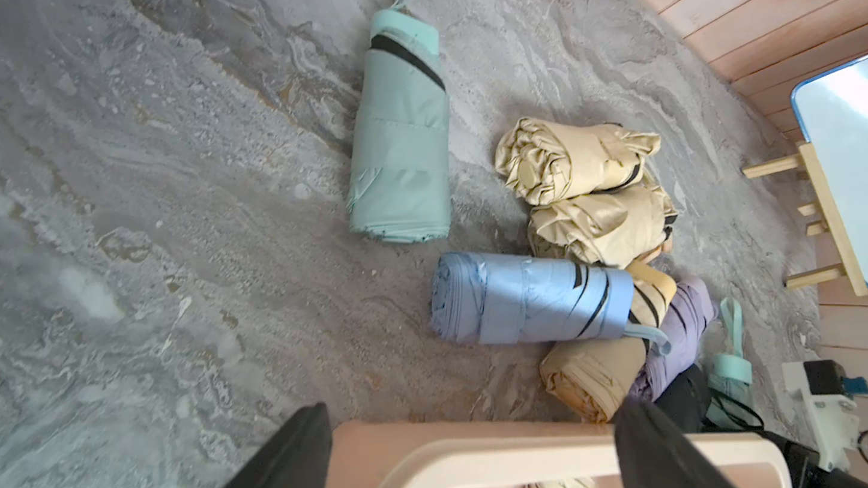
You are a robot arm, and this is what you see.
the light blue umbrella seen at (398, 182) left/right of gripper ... Left
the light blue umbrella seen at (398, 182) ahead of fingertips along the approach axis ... 17 centimetres
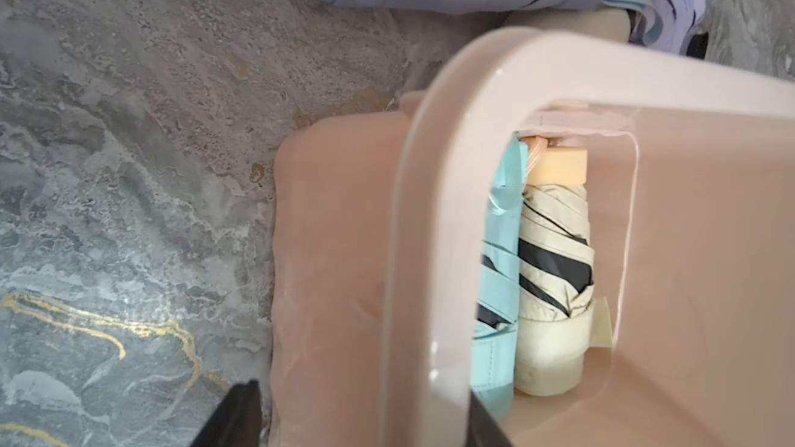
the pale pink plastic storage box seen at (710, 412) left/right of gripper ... Right
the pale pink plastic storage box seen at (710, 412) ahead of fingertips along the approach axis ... 9 centimetres
